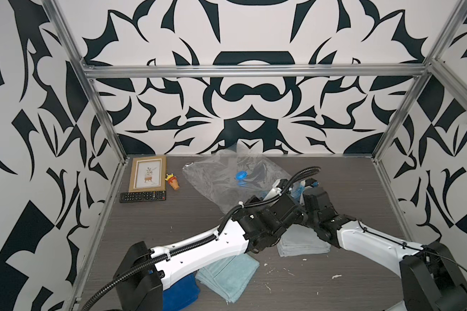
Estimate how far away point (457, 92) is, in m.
0.789
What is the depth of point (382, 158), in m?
1.253
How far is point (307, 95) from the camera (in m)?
1.039
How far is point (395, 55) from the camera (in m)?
0.922
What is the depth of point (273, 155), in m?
1.267
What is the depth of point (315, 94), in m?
1.040
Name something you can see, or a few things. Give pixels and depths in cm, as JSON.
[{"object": "wooden picture frame", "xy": [148, 173], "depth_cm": 114.5}, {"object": "ice cream cone toy", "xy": [170, 178], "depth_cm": 110.3}, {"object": "black tv remote control", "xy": [124, 197], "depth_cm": 105.1}]
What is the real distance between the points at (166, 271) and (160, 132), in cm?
83.9
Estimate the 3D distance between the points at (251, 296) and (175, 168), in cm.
63.3
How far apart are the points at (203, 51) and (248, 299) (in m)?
0.822
